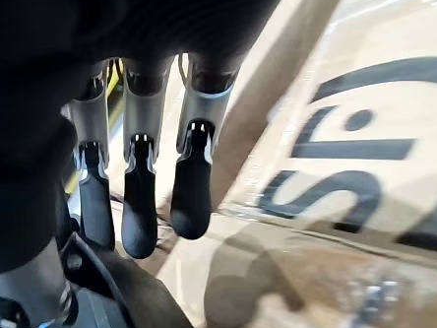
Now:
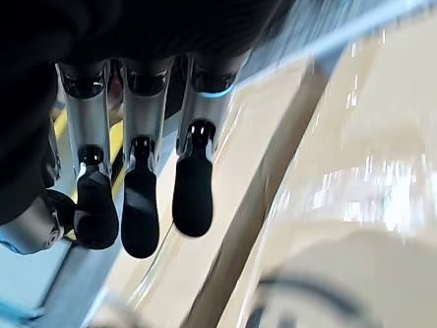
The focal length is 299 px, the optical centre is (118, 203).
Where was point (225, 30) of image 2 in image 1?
on the gripper
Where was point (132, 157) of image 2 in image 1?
on the gripper
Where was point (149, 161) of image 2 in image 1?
on the gripper
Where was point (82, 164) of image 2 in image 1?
on the gripper
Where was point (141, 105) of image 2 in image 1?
on the gripper
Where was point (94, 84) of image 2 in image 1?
on the gripper
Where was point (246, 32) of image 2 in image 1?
on the gripper
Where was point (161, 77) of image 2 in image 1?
on the gripper
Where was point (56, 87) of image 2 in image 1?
on the gripper
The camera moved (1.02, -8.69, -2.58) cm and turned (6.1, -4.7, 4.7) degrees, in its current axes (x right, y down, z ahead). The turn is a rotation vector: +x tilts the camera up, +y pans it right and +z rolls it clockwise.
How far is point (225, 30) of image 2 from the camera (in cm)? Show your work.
Same point in image 1: it moves with the camera, so can't triangulate
Estimated depth ≈ 6.9 cm
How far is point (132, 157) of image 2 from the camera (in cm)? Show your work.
Same point in image 1: it moves with the camera, so can't triangulate
Estimated depth ≈ 13.4 cm
